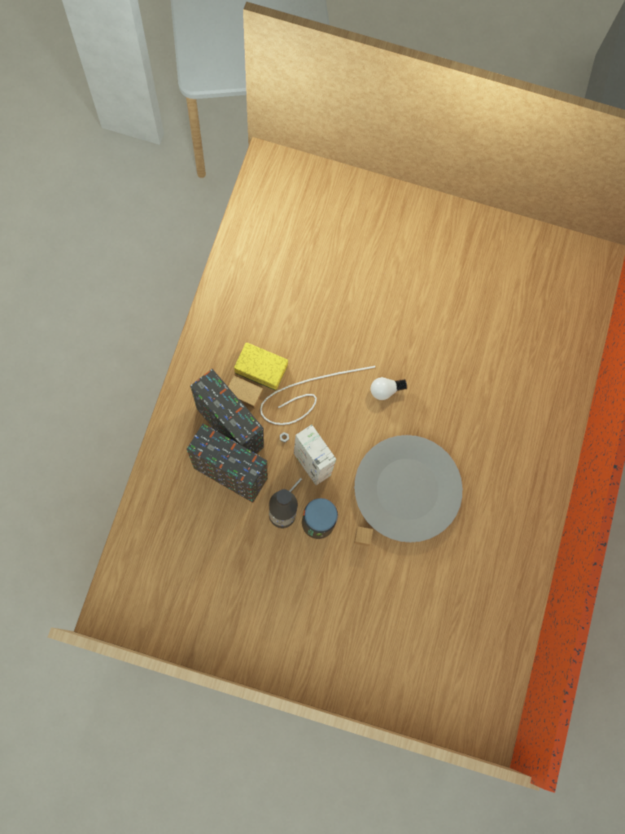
What's the depth of the sponge at (260,366) in this frame?
about 6.8 ft
How far is the box at (228,463) from me, looking through this camera?
about 6.1 ft
Does the bulb at (386,388) appear closer to the camera than the point at (469,24) in this picture?
yes
How far is the sponge at (260,366) away from the bulb at (386,388)?
about 1.0 ft
Roughly how far is the box at (228,463) from the point at (469,24) in the actual scene?
about 6.8 ft
Of the point at (212,371) and the point at (22,146), which has the smaller depth?
the point at (212,371)
Compute the depth of the point at (365,10) in camera coordinates.
about 10.3 ft
